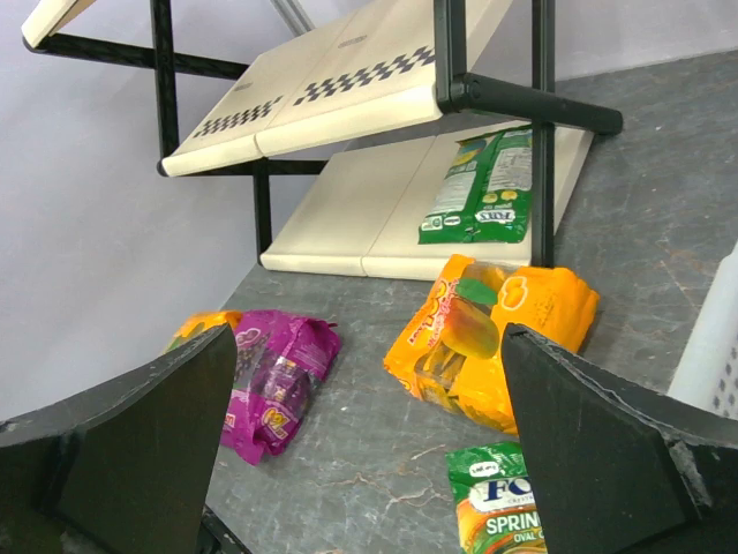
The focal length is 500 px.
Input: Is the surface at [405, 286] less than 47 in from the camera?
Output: Yes
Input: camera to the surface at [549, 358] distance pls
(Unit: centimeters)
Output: Roughly 11 cm
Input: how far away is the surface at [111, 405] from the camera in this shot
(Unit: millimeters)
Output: Roughly 85 mm
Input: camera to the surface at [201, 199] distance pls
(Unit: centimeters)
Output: Roughly 85 cm
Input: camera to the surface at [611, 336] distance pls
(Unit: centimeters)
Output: Roughly 41 cm
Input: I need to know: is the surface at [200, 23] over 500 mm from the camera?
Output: Yes
